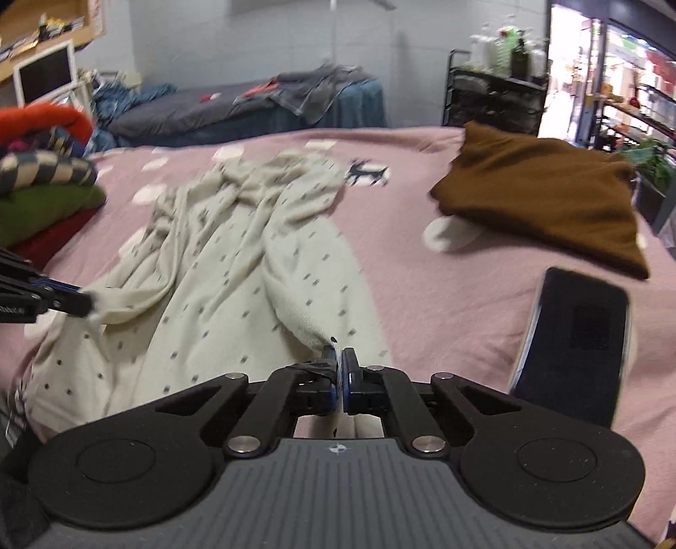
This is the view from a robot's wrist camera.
Tell me the distance from the camera to point (x=369, y=89). In inches, please. No need to be exact. Say it as you would aloud.
Answer:
forty-four inches
What depth does the camera see the dark phone located at (x=579, y=338) at (inches)? No need to be exact. Say it as you would aloud.
Answer:
six inches
what is distance of point (x=510, y=153) to the camera
In inches, please. No need to be exact. Say it as you would aloud.
Answer:
eleven inches
Guess how far point (x=194, y=352) is from the lens. In inches, please. No need to be exact. Say it as you would aloud.
Answer:
eight inches
The pink spotted bedspread located at (x=406, y=262) vs point (x=377, y=142): is the first one farther from the camera?
Answer:
no
The pink spotted bedspread located at (x=406, y=262) is how far from point (x=481, y=223) (inches)? No need to be exact. Say it as you would aloud.
Answer:
three inches
camera to the folded brown cloth located at (x=545, y=190) longer than camera to point (x=243, y=429)?
Answer:
yes
point (x=481, y=223) vs point (x=446, y=69), which is further away
Answer:
point (x=446, y=69)
